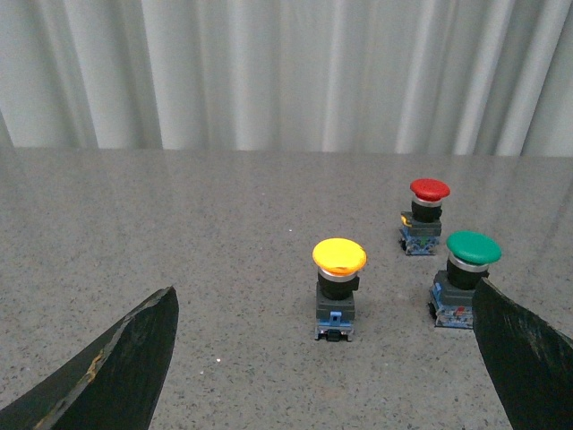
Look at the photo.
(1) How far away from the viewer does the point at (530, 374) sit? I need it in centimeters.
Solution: 7.8
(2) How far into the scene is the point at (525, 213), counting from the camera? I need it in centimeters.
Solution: 47.0
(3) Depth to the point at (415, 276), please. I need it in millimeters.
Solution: 353
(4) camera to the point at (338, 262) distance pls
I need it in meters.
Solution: 0.253
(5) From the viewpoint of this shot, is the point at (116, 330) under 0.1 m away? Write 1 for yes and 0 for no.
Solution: 1
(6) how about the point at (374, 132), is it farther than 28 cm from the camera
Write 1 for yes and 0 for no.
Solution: 1
